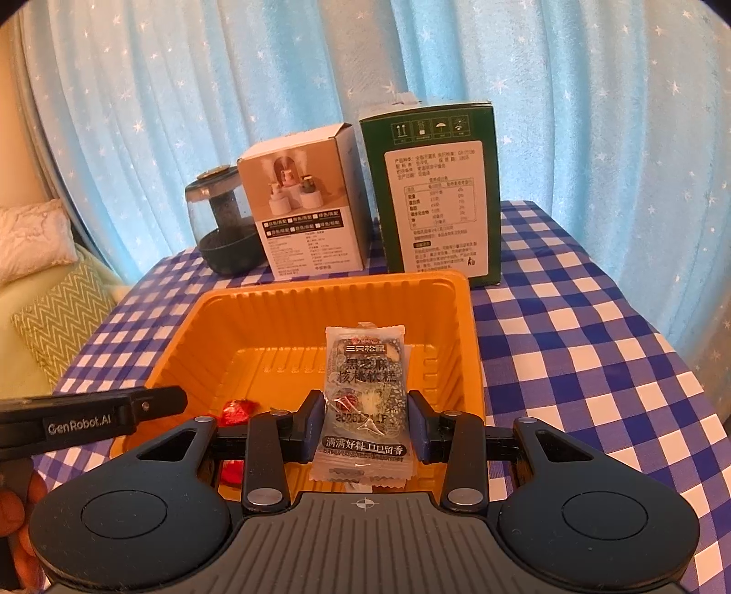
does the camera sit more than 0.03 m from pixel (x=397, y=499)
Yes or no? yes
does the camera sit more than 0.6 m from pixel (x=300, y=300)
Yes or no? no
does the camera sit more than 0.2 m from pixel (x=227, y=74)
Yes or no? yes
